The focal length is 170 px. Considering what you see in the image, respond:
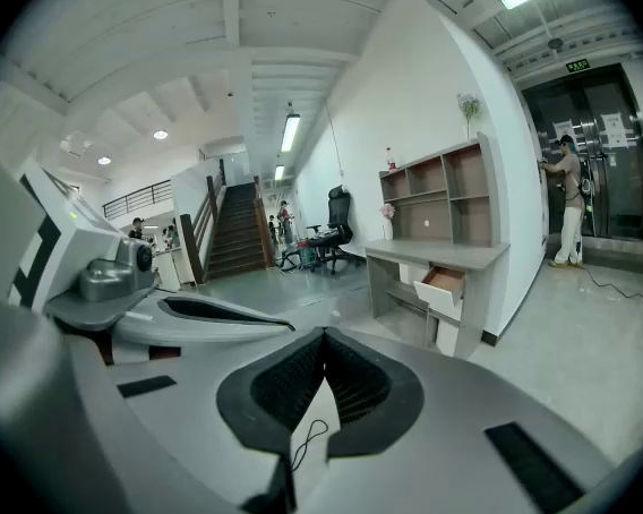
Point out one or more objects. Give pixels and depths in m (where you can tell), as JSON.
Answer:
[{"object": "drawer", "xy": [444, 284], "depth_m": 0.736}, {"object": "person", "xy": [572, 189]}]

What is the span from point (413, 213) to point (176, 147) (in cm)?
516.4

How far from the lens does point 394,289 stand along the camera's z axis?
1.457 meters

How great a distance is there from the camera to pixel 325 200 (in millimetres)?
3053

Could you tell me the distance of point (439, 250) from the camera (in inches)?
32.49

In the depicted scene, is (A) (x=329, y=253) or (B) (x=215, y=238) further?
(B) (x=215, y=238)

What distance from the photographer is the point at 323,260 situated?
2642 millimetres

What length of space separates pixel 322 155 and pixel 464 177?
246.5 centimetres

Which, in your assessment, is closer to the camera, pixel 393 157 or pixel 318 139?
pixel 393 157

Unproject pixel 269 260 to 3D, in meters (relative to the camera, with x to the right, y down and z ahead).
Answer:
(-0.959, 0.080, 3.120)

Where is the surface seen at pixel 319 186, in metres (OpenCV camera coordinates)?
(-0.035, -1.370, 3.136)

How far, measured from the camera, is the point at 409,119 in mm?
985

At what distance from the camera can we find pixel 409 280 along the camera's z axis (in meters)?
1.514

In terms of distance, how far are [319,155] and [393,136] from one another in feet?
6.240

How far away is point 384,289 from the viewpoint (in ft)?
5.014

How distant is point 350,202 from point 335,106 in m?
1.382

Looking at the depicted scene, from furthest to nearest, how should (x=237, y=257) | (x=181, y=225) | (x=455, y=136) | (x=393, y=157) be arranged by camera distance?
(x=237, y=257) > (x=181, y=225) > (x=393, y=157) > (x=455, y=136)

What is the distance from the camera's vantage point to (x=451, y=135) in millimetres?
751
